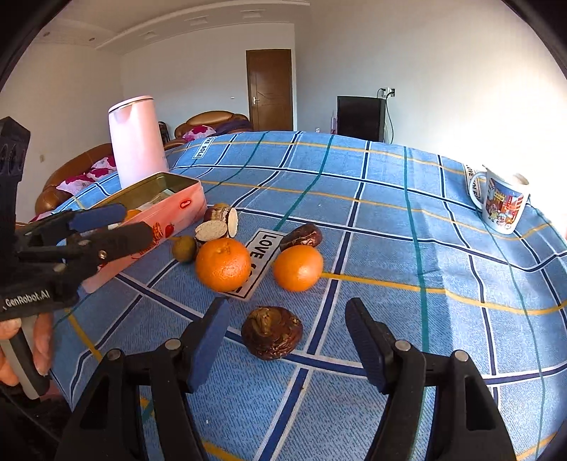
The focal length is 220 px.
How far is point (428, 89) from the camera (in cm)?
88.3
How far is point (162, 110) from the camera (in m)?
3.143
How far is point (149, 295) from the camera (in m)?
0.165
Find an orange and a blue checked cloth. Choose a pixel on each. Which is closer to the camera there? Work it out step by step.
Orange: at (223, 265), depth ≈ 15.8 cm
Blue checked cloth: at (408, 244), depth ≈ 20.9 cm
Compare the depths: 15.8 < 20.9
Closer to the camera: orange
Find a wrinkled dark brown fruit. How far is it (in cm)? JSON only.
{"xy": [272, 332], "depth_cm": 12.1}
